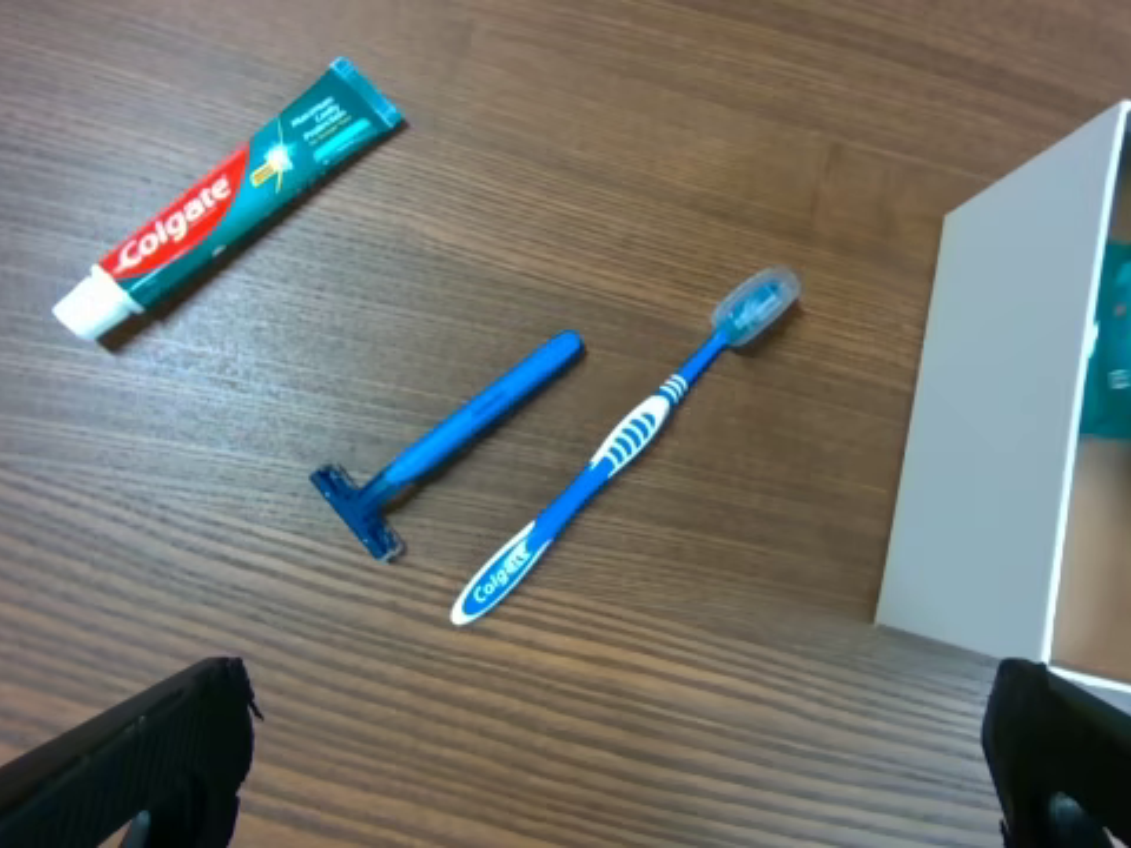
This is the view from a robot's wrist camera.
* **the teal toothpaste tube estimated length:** 14.2 cm
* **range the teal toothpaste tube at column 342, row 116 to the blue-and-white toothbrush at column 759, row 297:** 17.7 cm
